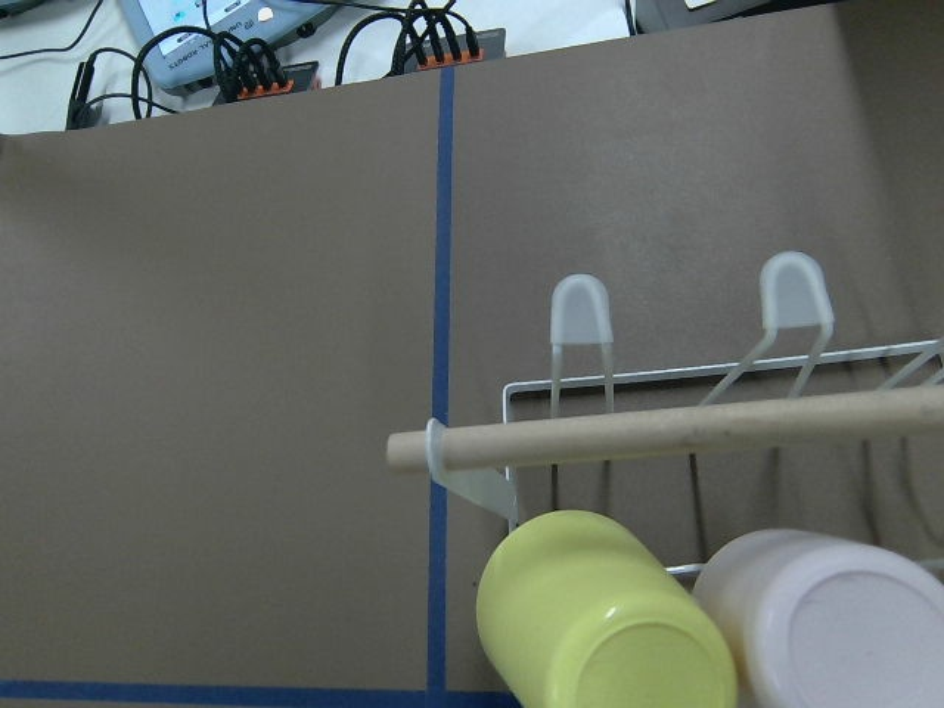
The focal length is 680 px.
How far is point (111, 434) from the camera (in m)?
0.442
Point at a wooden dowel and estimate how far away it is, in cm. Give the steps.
Location: (903, 412)
Endpoints: (692, 408), (696, 452)
Apparent span = √((696 - 692)² + (452 - 408)²) = 44 px
Actual span ≈ 1.2 cm
Depth = focal length × actual span / apparent span = 680 × 1.2 / 44 = 18.5 cm
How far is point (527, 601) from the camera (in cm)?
22.2
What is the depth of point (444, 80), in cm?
47.4
